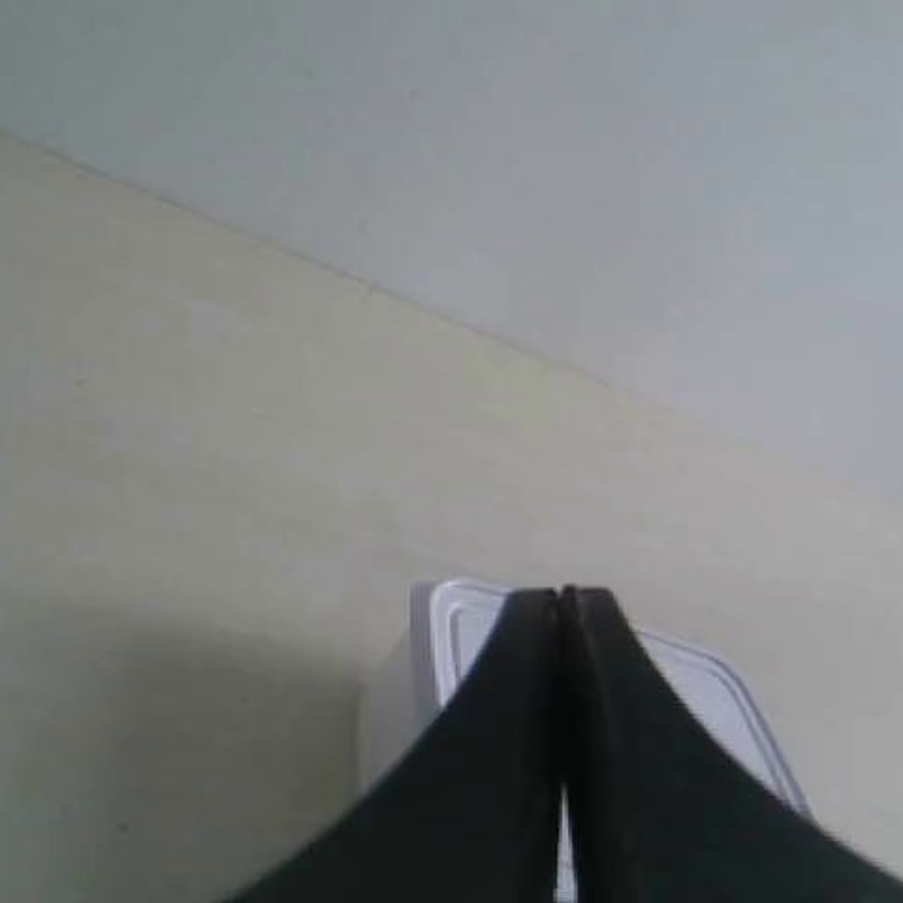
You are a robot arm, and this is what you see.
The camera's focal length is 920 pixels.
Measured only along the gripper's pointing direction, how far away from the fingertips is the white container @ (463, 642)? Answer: 198mm.
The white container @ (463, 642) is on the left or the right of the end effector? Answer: Left.
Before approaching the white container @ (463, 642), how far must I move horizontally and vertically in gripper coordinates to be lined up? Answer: Left 34mm / down 135mm.
